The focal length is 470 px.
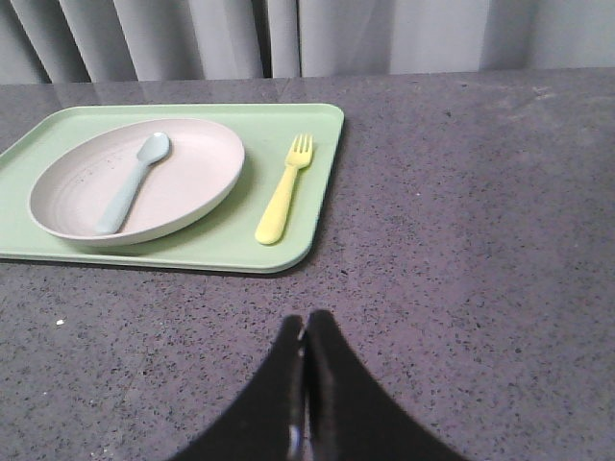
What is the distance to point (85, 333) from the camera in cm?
33.5

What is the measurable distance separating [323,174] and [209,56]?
0.32 m

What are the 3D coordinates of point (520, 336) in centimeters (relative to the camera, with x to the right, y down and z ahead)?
(13.4, 7.3, 29.6)

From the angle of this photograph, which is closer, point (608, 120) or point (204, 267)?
point (204, 267)

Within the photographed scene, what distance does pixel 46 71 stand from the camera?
0.73 m

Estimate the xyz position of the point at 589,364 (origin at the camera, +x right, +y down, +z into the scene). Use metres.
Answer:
(0.165, 0.084, 0.276)

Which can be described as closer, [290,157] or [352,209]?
[352,209]

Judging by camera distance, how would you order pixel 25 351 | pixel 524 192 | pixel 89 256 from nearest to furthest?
pixel 25 351 → pixel 89 256 → pixel 524 192

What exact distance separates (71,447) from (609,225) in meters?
0.40

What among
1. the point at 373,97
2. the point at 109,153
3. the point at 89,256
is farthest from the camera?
the point at 373,97

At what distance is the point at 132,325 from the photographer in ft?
1.11

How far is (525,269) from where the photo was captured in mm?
336

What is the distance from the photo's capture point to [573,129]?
1.535 feet

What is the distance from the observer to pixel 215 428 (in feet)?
0.23

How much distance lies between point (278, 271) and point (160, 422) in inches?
4.96

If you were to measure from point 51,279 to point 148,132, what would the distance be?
20.4cm

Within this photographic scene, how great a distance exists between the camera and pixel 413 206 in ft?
1.32

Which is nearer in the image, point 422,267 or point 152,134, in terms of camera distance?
point 422,267

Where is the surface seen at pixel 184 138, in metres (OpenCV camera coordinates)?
(-0.130, -0.088, 0.517)

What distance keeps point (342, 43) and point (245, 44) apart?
0.432 ft

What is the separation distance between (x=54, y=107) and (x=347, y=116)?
400 millimetres

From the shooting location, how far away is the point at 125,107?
0.59 m

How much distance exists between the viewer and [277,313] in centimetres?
33.0
